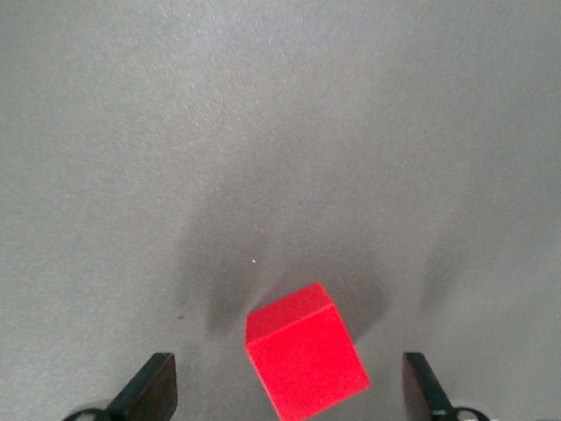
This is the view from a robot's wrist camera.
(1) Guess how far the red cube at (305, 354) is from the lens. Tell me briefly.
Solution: Roughly 13.6 centimeters from the viewpoint.
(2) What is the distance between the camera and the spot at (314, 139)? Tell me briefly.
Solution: The depth is 17.8 centimeters.
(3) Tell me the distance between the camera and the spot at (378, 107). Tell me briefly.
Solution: The depth is 17.9 centimeters.
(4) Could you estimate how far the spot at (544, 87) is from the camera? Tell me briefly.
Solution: It's 18.2 centimeters away.
